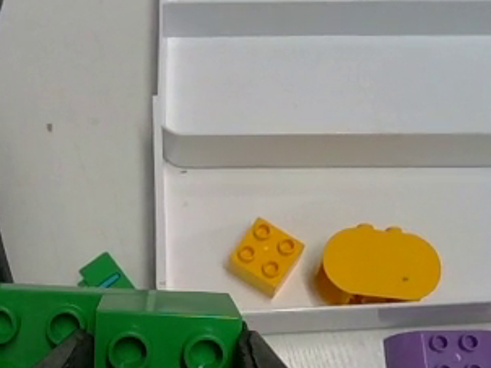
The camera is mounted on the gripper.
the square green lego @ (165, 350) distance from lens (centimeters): 13.8
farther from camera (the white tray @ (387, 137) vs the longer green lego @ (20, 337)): white tray
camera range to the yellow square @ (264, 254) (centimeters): 35.7
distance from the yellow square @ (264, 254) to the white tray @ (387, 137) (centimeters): 9.9
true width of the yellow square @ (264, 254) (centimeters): 3.3
